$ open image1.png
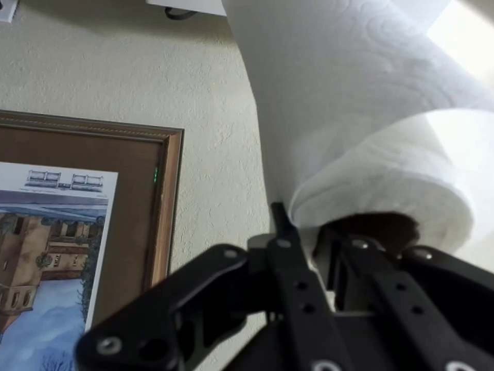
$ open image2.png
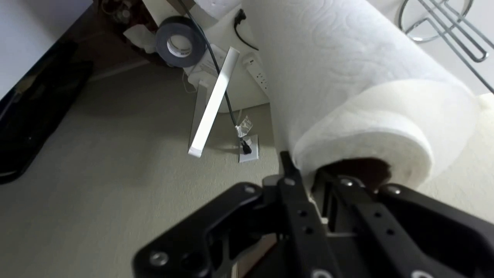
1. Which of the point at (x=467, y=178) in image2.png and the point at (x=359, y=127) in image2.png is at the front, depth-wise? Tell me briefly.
Pretty sure it's the point at (x=359, y=127) in image2.png.
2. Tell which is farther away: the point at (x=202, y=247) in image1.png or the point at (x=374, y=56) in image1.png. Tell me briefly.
Farther: the point at (x=202, y=247) in image1.png
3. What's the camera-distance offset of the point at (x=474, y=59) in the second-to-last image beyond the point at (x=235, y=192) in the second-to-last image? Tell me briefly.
Just about 27.5 cm.
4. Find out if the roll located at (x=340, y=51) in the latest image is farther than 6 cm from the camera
yes
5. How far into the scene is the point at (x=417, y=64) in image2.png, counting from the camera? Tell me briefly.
Estimated at 12.0 cm.
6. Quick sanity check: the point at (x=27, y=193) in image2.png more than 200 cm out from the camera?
no
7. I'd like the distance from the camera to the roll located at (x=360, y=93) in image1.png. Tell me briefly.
It's 12.7 cm away.
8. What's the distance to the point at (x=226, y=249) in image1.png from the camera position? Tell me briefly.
Depth: 12.0 cm.
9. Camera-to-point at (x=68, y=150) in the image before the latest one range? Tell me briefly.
Looks like 65.3 cm.
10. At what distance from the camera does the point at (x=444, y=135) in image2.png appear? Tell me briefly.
Maybe 12.5 cm.
